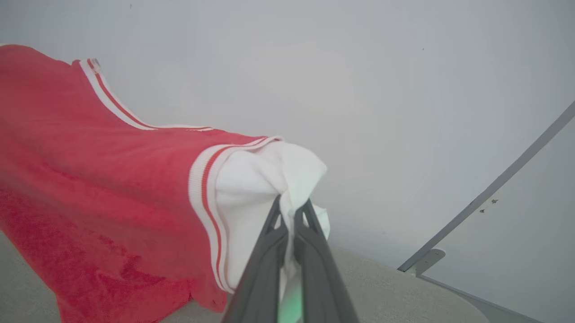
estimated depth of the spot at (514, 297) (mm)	648
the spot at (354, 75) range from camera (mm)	383
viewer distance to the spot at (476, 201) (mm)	499
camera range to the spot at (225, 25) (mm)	393
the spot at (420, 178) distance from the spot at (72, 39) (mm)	850
